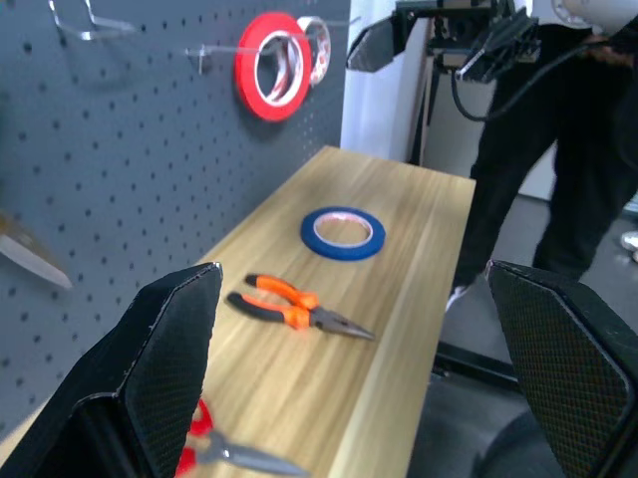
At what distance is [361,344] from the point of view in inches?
15.05

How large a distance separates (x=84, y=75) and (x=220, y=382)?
0.261m

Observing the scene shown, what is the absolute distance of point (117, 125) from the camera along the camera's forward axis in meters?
0.307

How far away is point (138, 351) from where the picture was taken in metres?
0.063

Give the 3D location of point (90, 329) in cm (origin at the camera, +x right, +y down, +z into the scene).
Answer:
(-20.1, 7.7, 34.4)

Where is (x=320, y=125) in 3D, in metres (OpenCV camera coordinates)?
(0.003, -0.201, 0.683)

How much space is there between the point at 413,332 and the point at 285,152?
1.090ft

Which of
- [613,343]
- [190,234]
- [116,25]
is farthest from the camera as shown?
[190,234]

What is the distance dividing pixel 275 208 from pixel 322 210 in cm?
6.7

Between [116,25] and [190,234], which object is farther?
[190,234]

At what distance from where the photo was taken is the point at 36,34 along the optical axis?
0.234m

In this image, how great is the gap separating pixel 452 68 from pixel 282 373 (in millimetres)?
283

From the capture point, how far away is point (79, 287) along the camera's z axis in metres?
0.322

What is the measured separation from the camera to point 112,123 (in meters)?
0.302

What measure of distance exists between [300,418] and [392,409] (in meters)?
0.078

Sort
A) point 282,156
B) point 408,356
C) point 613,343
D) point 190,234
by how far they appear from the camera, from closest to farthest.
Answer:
point 613,343
point 408,356
point 190,234
point 282,156

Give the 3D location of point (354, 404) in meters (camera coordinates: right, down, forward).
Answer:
(0.030, 0.138, 0.332)

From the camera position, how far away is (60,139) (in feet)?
0.880

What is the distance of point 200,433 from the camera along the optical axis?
0.304 metres

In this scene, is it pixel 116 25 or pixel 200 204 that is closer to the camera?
pixel 116 25

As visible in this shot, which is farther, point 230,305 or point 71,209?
point 230,305

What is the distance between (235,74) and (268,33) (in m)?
0.056

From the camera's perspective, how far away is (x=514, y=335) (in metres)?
0.091
